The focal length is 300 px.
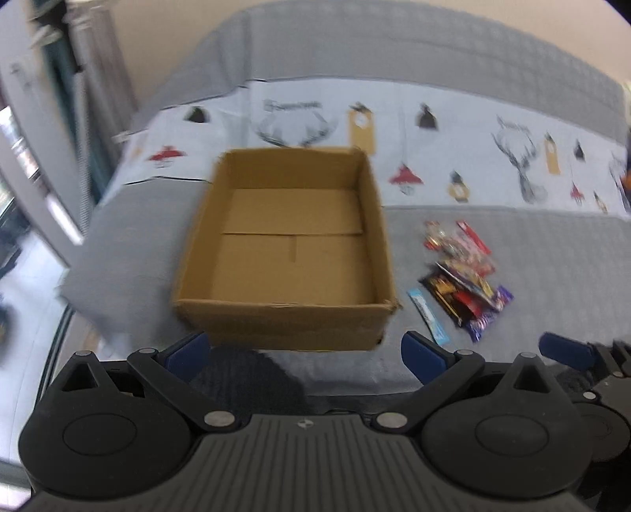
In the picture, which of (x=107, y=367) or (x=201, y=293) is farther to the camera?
(x=201, y=293)

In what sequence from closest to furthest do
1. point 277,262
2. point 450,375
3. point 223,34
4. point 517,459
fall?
point 517,459, point 450,375, point 277,262, point 223,34

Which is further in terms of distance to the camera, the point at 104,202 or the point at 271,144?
the point at 271,144

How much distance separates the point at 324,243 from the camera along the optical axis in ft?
1.757

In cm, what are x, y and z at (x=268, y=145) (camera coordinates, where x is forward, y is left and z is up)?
(62.9, 9.3, 26.7)

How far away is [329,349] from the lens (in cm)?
44.1

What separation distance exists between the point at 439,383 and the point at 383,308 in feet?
0.917

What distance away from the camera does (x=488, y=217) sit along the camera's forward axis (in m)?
0.599

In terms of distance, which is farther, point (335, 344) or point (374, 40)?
point (374, 40)

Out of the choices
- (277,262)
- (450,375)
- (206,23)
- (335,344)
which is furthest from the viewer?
(206,23)

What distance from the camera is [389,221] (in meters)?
0.604

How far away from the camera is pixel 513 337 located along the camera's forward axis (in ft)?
1.392

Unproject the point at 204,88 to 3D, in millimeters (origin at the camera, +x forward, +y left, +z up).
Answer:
(629, 269, 450)

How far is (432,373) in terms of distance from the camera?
105mm

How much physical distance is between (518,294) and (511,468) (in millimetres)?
576

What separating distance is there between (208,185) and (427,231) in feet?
1.456

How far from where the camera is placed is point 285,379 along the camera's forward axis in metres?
0.411

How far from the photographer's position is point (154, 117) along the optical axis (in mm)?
632

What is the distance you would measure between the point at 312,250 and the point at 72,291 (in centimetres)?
40.8

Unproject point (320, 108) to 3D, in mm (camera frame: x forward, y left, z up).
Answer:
(610, -25, 355)

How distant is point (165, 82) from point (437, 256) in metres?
0.812

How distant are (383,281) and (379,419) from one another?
351 millimetres

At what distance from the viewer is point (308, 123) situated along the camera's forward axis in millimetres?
618
